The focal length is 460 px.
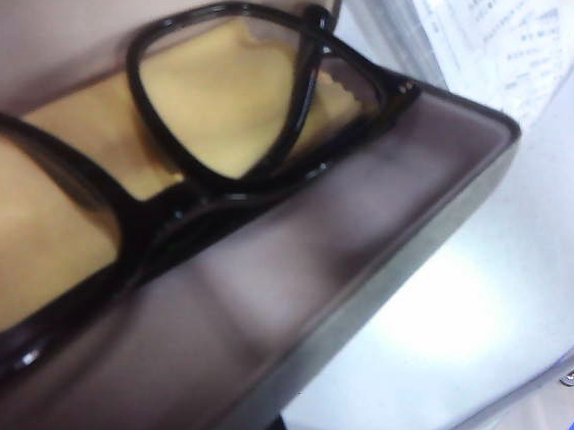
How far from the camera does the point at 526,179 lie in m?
0.20

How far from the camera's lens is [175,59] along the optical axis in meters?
0.12

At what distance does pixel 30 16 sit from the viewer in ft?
0.35

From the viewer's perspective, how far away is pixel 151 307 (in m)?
0.09

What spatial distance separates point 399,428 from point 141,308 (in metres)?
0.11

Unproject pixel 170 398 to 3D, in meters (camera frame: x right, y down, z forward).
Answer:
(-0.019, 0.029, 0.075)

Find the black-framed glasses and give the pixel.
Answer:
(247, 179)

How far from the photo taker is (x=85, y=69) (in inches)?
4.42

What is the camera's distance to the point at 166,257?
0.306 feet

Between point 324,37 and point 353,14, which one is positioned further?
point 353,14

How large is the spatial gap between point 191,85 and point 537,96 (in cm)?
15.4

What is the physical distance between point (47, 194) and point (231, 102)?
48mm

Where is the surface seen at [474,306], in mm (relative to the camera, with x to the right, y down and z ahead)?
(74, 37, 181)

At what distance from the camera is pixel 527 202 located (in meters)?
0.20

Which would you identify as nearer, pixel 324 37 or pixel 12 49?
pixel 12 49

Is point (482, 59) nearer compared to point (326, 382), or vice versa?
point (326, 382)

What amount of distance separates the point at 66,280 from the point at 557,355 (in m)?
0.21

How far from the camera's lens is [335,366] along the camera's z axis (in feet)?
0.48
